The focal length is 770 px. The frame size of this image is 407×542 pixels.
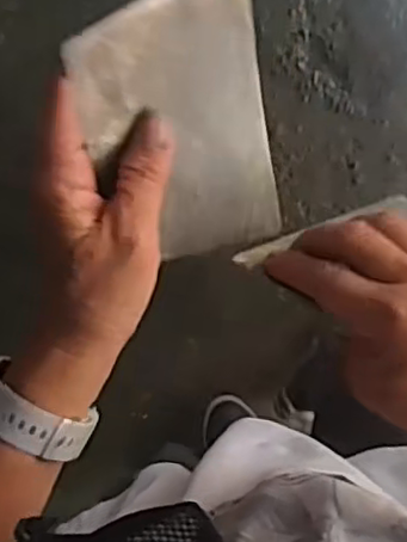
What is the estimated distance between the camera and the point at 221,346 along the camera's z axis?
4.652 ft

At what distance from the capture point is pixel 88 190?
369 mm

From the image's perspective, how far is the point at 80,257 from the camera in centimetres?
36.2

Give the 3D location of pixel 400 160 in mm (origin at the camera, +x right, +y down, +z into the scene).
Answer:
(358, -199, 1397)

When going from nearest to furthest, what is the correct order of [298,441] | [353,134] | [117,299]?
[117,299] < [298,441] < [353,134]

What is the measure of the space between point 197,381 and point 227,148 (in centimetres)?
103.3

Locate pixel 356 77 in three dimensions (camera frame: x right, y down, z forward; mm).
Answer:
(283, -356, 1438)

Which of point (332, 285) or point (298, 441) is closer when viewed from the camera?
point (332, 285)

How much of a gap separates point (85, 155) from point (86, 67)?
40 millimetres

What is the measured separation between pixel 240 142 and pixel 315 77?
3.555 feet

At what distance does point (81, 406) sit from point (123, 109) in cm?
14.7

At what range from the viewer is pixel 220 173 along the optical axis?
1.359 feet

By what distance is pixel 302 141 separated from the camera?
1434mm

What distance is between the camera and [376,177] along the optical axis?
1.40 m

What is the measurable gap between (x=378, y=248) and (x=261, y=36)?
1138 millimetres

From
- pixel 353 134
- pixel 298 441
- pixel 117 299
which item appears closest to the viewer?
pixel 117 299

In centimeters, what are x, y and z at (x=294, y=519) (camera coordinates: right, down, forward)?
(4.8, 13.3, 39.8)

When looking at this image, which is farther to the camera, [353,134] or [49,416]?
[353,134]

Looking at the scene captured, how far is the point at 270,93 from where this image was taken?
1439mm

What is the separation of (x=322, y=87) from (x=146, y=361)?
0.60 meters

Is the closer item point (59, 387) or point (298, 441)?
point (59, 387)

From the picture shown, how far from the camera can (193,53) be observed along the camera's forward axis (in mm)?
379

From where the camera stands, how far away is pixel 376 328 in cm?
36.9
